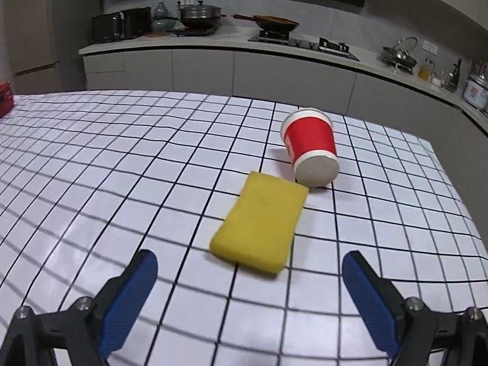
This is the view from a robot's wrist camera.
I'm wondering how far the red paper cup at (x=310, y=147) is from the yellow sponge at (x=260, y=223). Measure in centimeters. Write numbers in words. eleven centimetres
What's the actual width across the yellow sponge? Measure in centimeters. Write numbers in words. six centimetres
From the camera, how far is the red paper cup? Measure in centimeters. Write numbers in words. twenty-six centimetres
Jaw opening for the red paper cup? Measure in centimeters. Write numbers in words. six centimetres
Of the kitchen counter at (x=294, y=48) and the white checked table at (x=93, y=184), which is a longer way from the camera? the kitchen counter
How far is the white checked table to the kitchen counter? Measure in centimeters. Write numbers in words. one hundred forty-one centimetres
